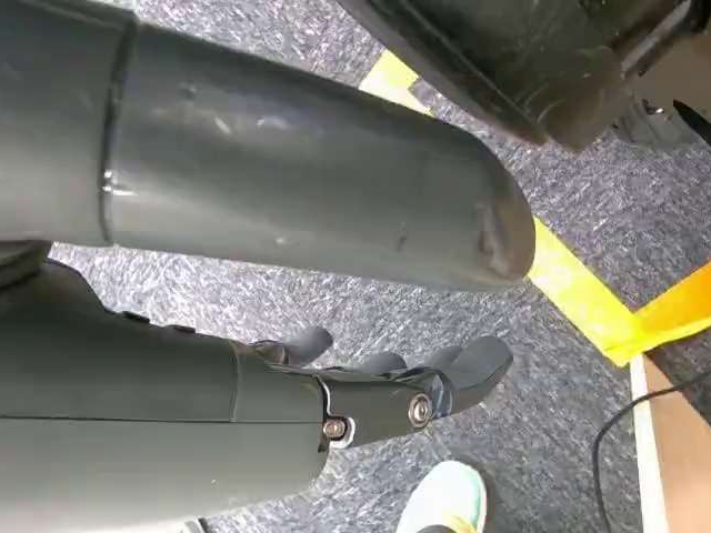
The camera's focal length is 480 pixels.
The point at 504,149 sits 64 cm from the camera.
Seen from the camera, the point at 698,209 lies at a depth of 54 cm.
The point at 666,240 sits 56 cm from the camera.
